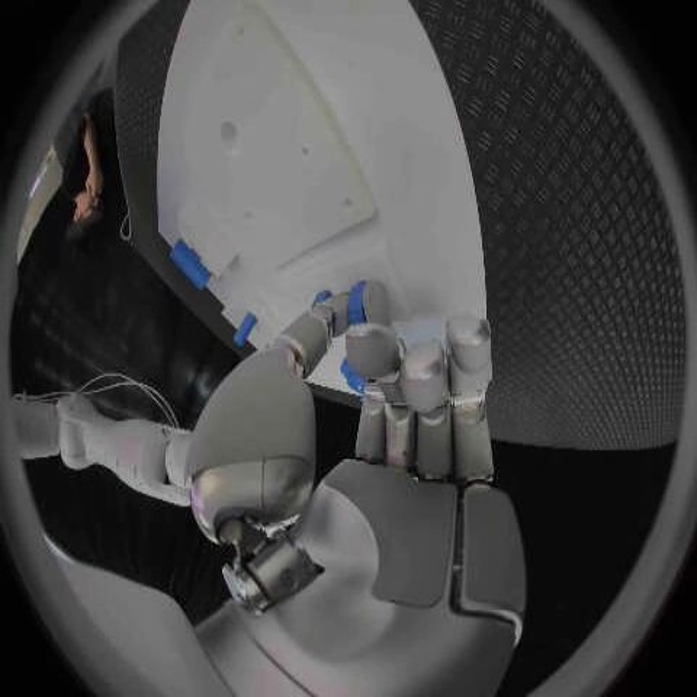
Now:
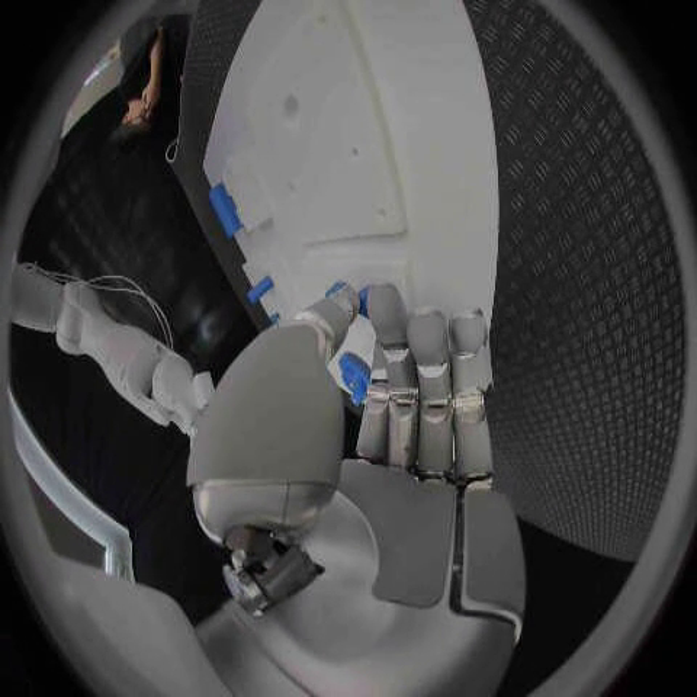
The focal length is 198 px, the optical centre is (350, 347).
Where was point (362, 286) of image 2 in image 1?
[345, 287]
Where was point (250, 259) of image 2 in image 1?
[227, 303]
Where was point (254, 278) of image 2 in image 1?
[236, 319]
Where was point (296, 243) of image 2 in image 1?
[268, 269]
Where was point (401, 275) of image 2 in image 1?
[384, 259]
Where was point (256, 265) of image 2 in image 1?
[234, 306]
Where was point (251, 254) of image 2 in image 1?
[227, 298]
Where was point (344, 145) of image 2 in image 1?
[292, 149]
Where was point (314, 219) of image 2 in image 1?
[280, 239]
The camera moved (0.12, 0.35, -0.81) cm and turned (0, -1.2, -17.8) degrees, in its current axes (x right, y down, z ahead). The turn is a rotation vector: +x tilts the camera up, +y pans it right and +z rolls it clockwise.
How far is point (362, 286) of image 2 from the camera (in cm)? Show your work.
Match in image 1: (345, 287)
Lens distortion: too large to triangulate
Estimated depth ≈ 14.5 cm
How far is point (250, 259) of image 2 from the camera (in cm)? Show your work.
Match in image 1: (227, 303)
Lens distortion: too large to triangulate
Estimated depth ≈ 29.8 cm
